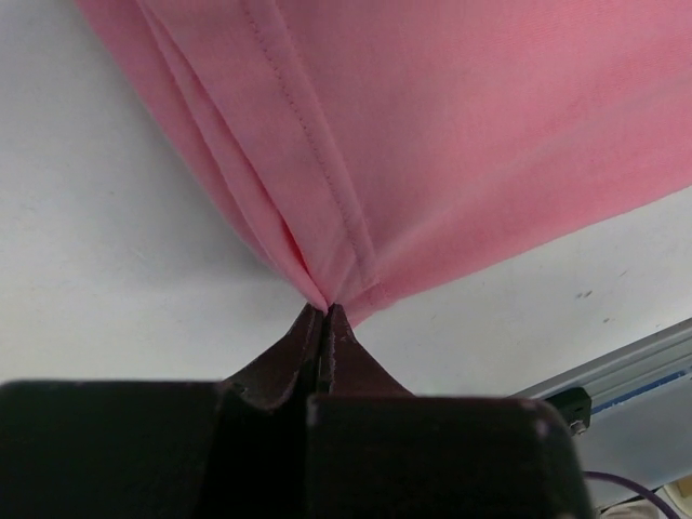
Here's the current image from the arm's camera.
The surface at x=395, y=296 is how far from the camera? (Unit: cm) 16.8 cm
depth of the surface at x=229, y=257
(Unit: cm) 14.3 cm
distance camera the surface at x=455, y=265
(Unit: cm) 16.6 cm
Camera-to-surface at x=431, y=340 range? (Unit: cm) 20.9 cm
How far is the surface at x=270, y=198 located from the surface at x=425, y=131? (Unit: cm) 5.0 cm
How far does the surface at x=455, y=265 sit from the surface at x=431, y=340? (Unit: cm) 5.7 cm
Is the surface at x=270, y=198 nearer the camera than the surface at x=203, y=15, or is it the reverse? The surface at x=203, y=15
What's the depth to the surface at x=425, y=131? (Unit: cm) 12.4 cm
